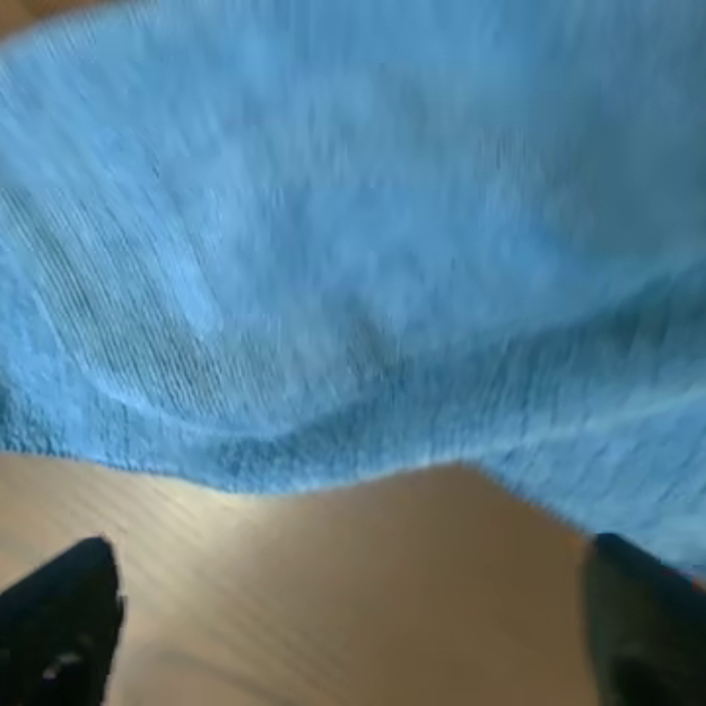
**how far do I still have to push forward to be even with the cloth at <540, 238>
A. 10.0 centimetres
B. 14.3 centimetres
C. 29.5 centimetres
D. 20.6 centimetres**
A

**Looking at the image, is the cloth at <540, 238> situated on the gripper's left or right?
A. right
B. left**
A

